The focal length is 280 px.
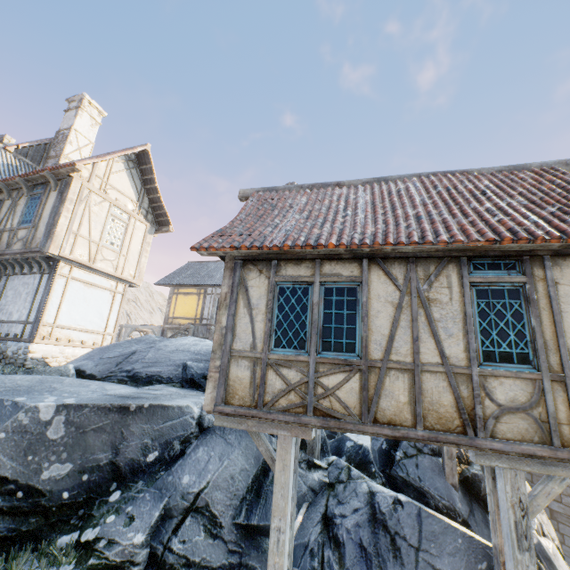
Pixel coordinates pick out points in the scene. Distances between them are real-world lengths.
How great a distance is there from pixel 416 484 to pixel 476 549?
219 cm

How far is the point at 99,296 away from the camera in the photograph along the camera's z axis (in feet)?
37.8

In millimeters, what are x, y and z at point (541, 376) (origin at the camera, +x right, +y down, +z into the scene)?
(3645, 1295, 4043)

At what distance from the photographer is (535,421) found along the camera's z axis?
394 centimetres

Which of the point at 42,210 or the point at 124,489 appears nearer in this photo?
the point at 124,489

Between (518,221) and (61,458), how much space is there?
8.56 meters

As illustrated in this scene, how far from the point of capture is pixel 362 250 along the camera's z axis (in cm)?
502

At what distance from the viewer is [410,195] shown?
6.59 metres

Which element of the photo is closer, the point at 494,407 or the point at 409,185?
the point at 494,407

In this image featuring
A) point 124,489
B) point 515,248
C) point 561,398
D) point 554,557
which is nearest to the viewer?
point 561,398

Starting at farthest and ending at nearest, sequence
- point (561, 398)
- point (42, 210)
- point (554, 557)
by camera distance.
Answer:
point (42, 210)
point (554, 557)
point (561, 398)

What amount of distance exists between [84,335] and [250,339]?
29.8ft

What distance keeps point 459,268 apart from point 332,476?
19.7 feet

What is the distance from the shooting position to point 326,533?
6023 millimetres

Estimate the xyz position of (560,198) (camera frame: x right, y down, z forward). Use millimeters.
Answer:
(5199, -1638, 5375)

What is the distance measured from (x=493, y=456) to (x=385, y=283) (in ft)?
9.54

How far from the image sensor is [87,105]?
53.4 ft

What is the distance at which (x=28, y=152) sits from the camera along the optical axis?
48.6ft

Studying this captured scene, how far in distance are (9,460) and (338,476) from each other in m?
6.65

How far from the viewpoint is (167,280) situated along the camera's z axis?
20562 mm

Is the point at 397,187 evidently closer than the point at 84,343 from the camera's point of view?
Yes

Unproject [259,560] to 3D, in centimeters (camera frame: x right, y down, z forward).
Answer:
(-50, 544, 562)

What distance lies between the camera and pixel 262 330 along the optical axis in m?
5.29
